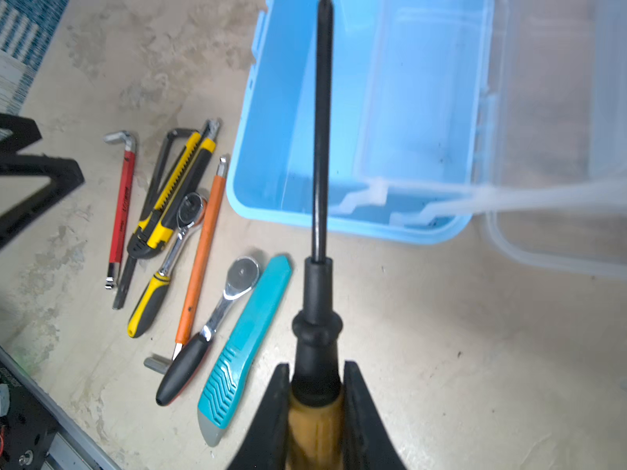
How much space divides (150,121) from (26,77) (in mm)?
365

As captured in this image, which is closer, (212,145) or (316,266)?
(316,266)

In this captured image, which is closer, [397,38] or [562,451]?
[562,451]

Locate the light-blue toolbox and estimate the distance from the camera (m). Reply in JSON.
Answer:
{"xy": [252, 162], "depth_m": 0.206}

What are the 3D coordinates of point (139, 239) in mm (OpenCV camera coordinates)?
(-181, 4, 279)

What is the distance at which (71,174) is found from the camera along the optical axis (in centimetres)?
16.0

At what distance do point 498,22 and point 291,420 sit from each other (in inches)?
11.88

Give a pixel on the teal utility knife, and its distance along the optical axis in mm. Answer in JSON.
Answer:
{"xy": [252, 321], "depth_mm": 230}

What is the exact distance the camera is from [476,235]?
0.650 ft

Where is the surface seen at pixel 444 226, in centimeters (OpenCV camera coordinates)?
(6.9, -0.4, 13.9)

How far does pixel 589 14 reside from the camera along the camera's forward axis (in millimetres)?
197

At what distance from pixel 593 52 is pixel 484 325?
0.205 metres

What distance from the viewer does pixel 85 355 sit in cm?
30.0

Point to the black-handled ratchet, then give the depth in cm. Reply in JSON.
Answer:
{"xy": [241, 270], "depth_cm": 23.8}

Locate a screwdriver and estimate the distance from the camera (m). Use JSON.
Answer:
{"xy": [321, 162], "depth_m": 0.075}

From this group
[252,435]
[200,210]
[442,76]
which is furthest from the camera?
[200,210]

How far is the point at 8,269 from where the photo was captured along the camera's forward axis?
1.216ft

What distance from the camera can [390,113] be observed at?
0.233 meters

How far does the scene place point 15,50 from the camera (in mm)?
457

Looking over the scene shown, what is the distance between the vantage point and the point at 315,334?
7.8 centimetres

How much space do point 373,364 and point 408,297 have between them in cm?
5.6
